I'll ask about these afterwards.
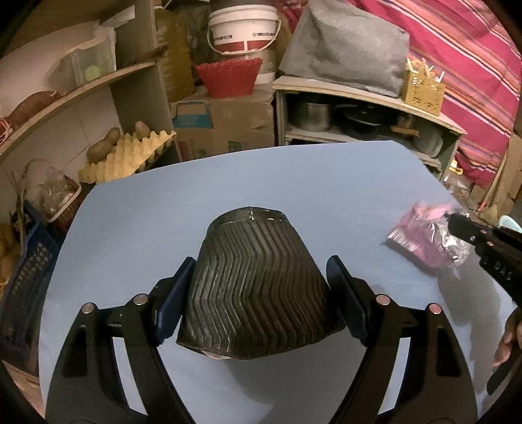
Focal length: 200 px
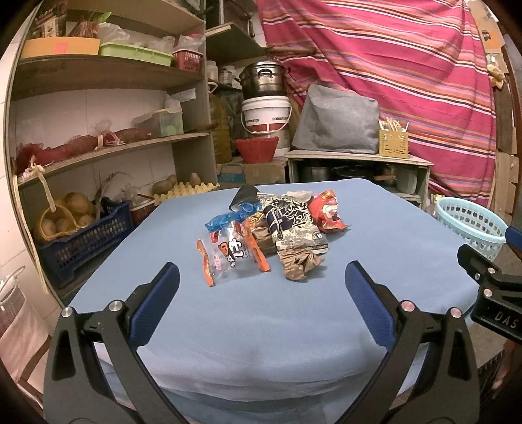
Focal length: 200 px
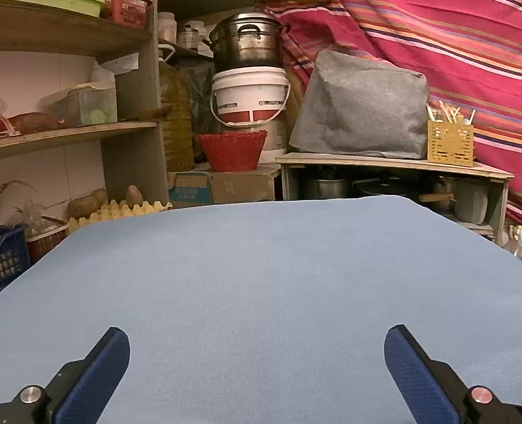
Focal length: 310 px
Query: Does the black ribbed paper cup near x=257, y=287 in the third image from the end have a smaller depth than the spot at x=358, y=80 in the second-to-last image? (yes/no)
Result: Yes
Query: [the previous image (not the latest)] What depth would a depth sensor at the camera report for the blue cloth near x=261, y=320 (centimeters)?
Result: 19.6 cm
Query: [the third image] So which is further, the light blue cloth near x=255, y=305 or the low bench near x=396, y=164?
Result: The low bench
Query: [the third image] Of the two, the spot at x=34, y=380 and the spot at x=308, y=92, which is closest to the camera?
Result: The spot at x=34, y=380
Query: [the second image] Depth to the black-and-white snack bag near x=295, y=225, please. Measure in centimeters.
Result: 30.5 cm
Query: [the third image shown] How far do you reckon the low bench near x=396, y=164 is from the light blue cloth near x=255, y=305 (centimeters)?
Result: 71.5 cm
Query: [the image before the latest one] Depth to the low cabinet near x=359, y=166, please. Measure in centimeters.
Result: 99.4 cm
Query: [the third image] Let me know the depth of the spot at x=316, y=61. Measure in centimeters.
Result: 99.9 cm
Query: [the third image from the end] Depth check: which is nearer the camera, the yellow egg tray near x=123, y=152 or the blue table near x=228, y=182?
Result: The blue table
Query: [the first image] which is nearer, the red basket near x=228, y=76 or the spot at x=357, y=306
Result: The spot at x=357, y=306
